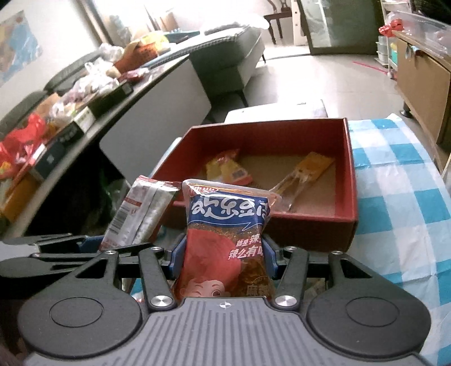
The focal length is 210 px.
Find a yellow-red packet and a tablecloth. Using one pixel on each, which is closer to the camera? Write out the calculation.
Yellow-red packet: at (228, 168), depth ≈ 34.3 cm
Tablecloth: at (400, 197), depth ≈ 22.1 cm
Compare the depths: 22.1 < 34.3
Closer: tablecloth
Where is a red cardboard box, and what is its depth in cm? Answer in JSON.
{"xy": [351, 168], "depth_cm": 20.2}
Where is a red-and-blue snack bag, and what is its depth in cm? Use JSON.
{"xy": [225, 239], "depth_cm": 12.3}
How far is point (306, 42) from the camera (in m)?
1.651
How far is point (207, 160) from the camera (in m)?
0.409
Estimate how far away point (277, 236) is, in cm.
23.4
